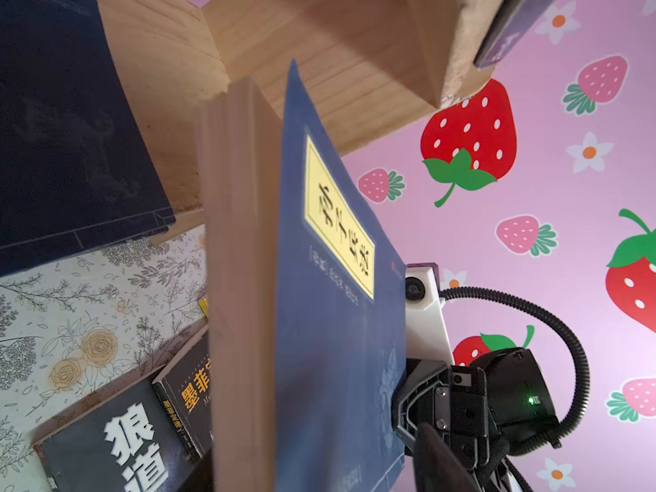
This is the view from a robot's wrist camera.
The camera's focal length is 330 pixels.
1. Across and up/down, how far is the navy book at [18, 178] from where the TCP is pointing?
The offset is 0.140m left and 0.050m up.
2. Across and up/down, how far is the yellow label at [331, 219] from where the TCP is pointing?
The offset is 0.000m left and 0.051m up.
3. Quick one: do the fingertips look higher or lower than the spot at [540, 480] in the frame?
In the frame, the fingertips appear higher than the spot at [540, 480].
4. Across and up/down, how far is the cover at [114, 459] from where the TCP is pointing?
The offset is 0.221m left and 0.240m down.
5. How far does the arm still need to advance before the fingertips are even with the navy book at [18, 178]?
0.082m from the fingertips.
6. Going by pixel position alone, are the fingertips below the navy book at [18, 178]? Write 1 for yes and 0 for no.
1.
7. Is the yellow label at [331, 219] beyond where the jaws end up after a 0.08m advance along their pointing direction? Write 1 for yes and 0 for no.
0
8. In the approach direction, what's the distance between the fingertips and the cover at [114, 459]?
I'd say 0.145m.
